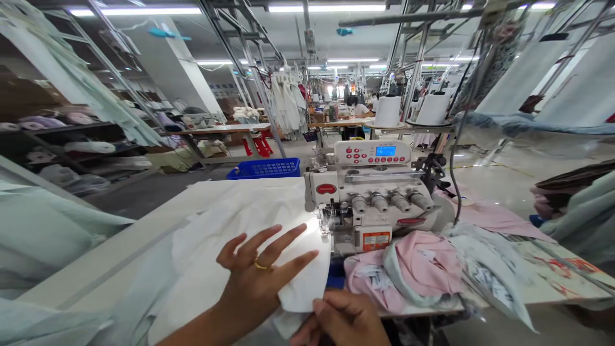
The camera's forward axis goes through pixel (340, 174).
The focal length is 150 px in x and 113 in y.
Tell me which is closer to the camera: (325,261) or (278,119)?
(325,261)

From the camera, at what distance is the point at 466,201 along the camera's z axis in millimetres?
490

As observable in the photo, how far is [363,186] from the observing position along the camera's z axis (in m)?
0.269

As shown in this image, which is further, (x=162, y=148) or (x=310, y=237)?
(x=162, y=148)

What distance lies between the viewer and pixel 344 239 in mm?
306

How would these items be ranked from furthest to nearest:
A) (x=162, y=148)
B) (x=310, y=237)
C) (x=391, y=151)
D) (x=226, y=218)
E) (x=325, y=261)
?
(x=162, y=148) > (x=226, y=218) > (x=391, y=151) > (x=310, y=237) > (x=325, y=261)

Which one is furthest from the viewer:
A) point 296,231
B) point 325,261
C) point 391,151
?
point 391,151

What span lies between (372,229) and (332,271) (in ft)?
0.476

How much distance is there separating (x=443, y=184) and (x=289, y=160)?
2.011 m

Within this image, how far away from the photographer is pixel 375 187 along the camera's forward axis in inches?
10.51

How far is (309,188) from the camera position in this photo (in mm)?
255

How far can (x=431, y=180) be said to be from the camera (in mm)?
328

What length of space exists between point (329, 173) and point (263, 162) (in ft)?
6.749

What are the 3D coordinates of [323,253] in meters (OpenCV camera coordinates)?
(-0.027, 0.166, 0.242)

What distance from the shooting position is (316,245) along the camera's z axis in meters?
0.255

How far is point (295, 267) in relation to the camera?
19.1cm

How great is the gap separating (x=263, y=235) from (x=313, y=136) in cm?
219.2

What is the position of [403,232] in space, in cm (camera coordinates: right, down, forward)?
(13.8, 16.9, 33.3)

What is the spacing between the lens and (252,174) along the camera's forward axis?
6.914 feet

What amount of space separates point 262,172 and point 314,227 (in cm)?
217.6

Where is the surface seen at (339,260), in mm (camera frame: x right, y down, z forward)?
(-3, 250, 331)

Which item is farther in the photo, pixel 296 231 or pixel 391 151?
pixel 391 151

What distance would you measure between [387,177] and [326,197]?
123mm
